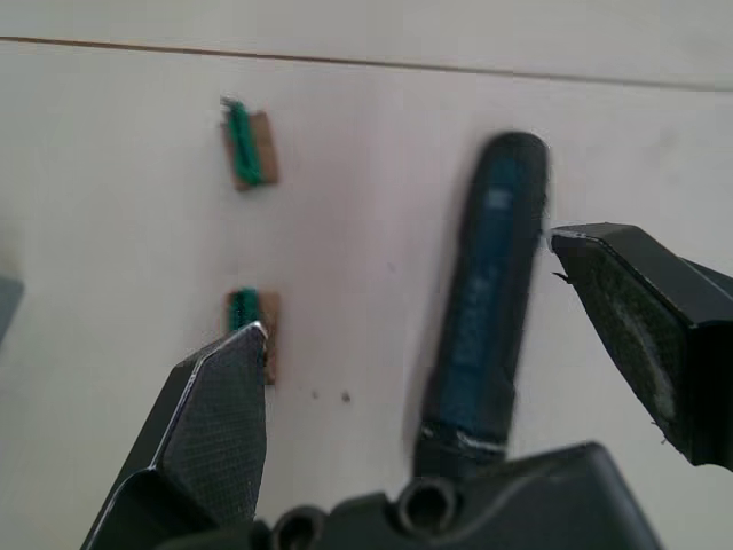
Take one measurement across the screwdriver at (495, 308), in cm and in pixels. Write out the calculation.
Physical span ≈ 3.4 cm
Endpoints: (447, 300), (525, 313)
Span in the image = √((525 - 447)² + (313 - 300)²) = 79 px
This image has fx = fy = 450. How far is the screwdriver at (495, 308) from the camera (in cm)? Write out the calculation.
Distance from the camera = focal length × physical span / span in the image = 450 × 3.4 / 79 = 19.4 cm
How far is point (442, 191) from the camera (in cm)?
22.7
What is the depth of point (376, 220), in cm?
22.0
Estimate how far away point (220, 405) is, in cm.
8.1
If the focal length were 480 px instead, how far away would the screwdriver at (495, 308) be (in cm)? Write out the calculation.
Distance from the camera = focal length × physical span / span in the image = 480 × 3.4 / 79 = 20.7 cm
